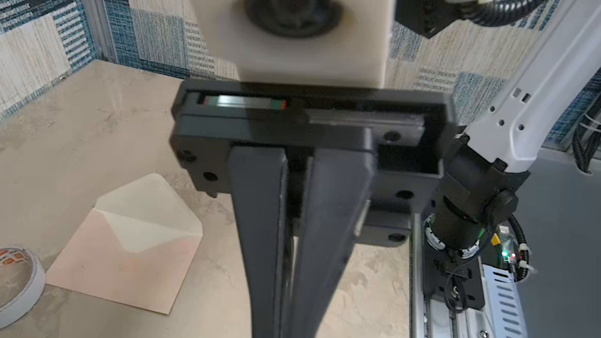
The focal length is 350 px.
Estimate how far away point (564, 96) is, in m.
0.330
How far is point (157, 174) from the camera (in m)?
0.553
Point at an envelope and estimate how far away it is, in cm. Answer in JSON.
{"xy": [125, 260], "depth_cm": 43.9}
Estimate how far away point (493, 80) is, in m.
0.640
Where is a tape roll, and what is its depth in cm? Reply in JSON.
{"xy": [1, 316], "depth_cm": 36.5}
